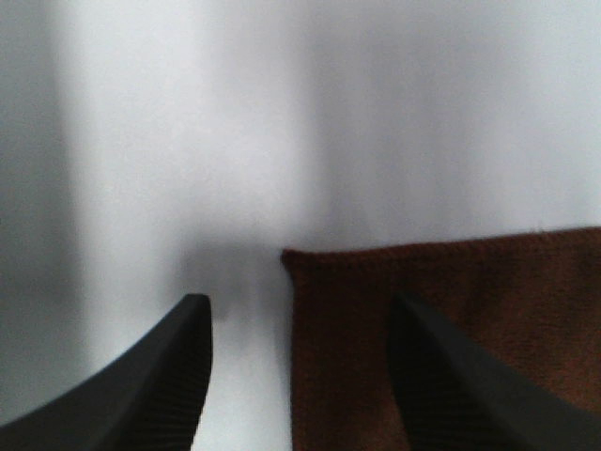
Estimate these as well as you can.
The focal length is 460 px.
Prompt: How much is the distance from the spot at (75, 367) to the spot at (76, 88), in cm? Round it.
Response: 8 centimeters

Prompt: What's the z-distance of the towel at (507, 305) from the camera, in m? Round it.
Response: 0.13 meters

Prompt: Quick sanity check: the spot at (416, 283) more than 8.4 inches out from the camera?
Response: no

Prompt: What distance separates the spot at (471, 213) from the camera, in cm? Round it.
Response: 13 centimeters

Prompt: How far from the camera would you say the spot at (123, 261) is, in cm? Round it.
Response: 14 centimeters

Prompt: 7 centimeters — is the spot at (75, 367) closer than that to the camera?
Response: no

